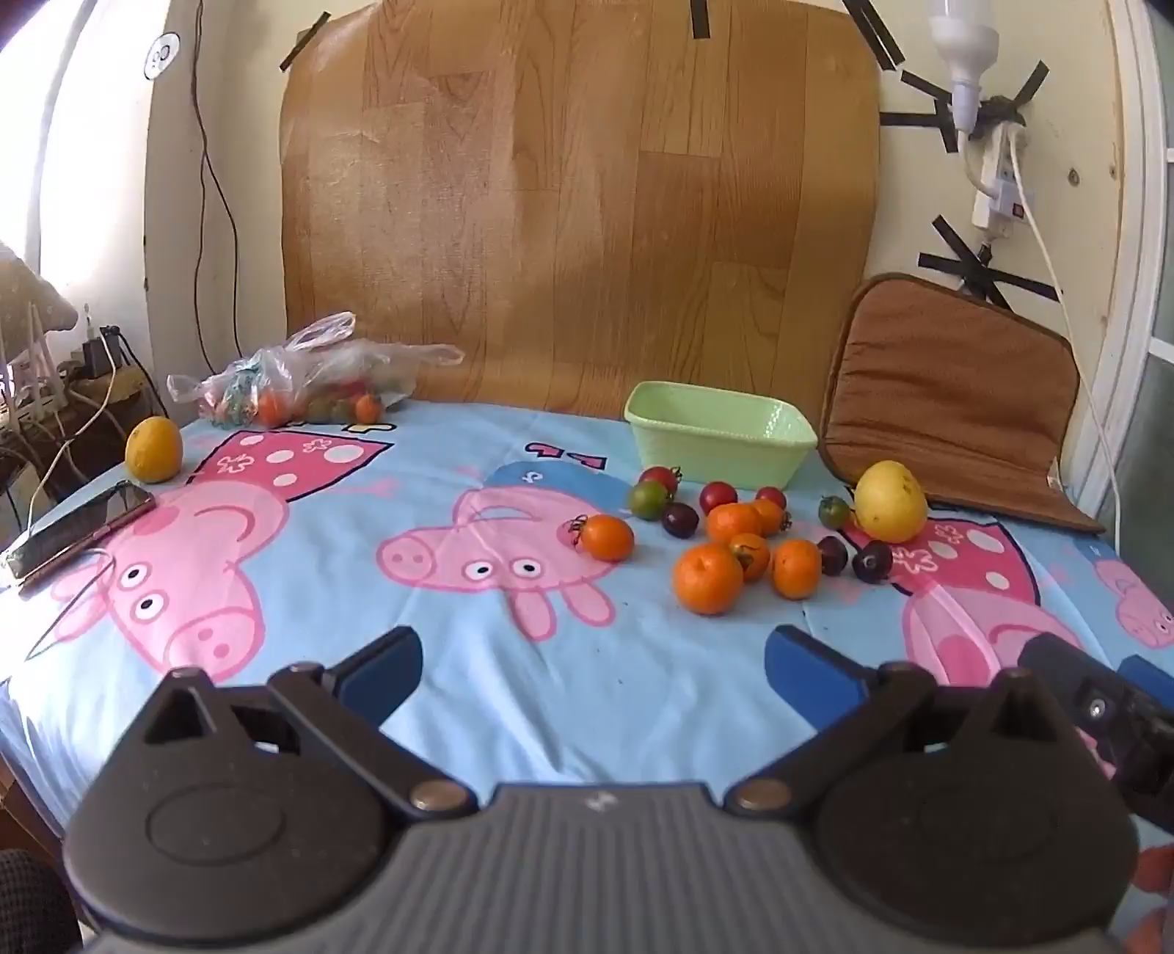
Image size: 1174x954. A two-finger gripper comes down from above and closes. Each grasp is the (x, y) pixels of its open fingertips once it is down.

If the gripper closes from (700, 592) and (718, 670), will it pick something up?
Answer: No

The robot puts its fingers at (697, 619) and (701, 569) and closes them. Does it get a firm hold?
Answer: Yes

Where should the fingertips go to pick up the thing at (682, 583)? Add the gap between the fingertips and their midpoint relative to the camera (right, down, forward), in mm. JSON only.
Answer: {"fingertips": [[644, 572], [765, 616]], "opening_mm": 78, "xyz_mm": [61, 53, 316]}

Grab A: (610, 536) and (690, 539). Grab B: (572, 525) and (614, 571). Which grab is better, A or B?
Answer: B

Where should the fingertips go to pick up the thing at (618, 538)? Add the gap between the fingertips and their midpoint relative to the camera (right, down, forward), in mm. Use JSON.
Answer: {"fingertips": [[553, 547], [651, 545]], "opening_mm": 65, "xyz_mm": [2, 28, 358]}

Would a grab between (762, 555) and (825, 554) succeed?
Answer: No

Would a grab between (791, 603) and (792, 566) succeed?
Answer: Yes

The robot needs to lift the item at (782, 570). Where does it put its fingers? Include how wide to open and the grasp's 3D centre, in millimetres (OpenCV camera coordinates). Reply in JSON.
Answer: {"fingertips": [[756, 583], [824, 580]], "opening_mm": 49, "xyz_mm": [121, 49, 330]}

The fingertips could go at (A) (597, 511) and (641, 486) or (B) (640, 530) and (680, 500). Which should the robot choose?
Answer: B

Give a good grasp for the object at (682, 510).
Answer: [[616, 495], [712, 536]]

